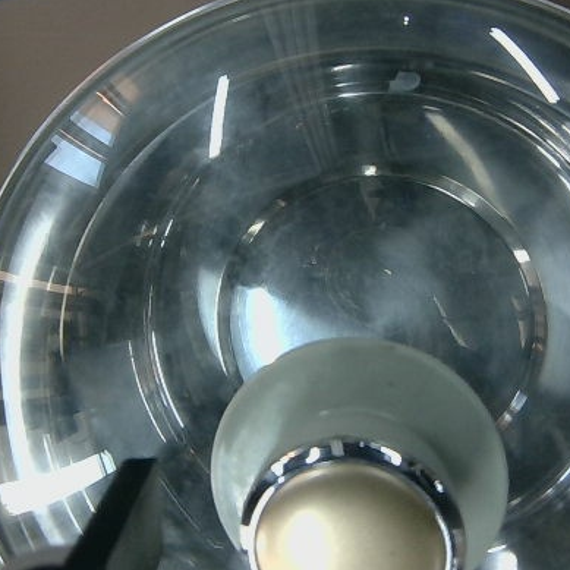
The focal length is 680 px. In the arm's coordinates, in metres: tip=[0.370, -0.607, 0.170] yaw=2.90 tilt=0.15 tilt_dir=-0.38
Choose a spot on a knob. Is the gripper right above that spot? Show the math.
Knob: at (349, 532)
Spot straight below the gripper: (362, 471)
Offset right in the image ≈ 0.000 m
Offset up in the image ≈ 0.001 m
Image right, in the arm's axes = (cos(yaw), sin(yaw)) = (cos(2.90), sin(2.90)) = (-0.971, 0.239)
Image up, in the arm's axes = (-sin(yaw), cos(yaw)) = (-0.239, -0.971)
Move = offset right × image right + offset up × image up = 0.000 × (-0.971, 0.239) + 0.001 × (-0.239, -0.971) = (0.000, -0.001) m
Goal = tip + move = (0.370, -0.607) + (0.000, -0.001) = (0.370, -0.608) m
Length of the move = √(0.000² + (-0.001)²) = 0.001 m
Lined up (within 0.02 m)? 0.001 < 0.02, so yes
